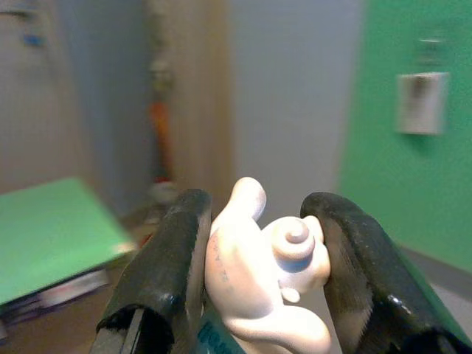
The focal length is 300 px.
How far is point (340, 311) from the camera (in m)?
0.074
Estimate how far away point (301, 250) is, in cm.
7.3
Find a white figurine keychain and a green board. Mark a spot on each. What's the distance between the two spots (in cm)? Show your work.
White figurine keychain: at (256, 267), depth ≈ 6.8 cm
Green board: at (410, 181), depth ≈ 44.9 cm
Difference across the image ≈ 25.5 cm
Depth difference = 44.9 - 6.8 = 38.1 cm
Straight-line distance = √(difference across the image² + depth difference²) = √(25.5² + 38.1²) = 45.8 cm
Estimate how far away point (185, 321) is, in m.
0.061
